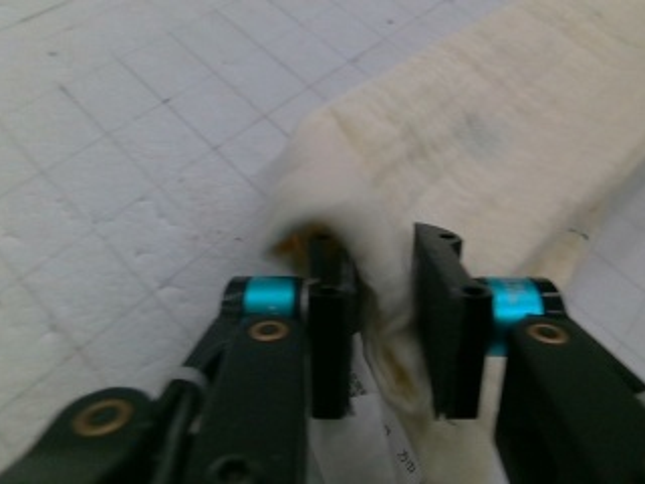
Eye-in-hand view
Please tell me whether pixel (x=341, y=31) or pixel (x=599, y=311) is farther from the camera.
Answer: Pixel (x=341, y=31).
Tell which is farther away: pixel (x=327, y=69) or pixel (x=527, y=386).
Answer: Pixel (x=327, y=69).
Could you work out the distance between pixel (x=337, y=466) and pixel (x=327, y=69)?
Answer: About 4.7 inches.
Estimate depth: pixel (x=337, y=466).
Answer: About 3.7 inches.
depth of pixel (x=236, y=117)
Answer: About 5.3 inches.
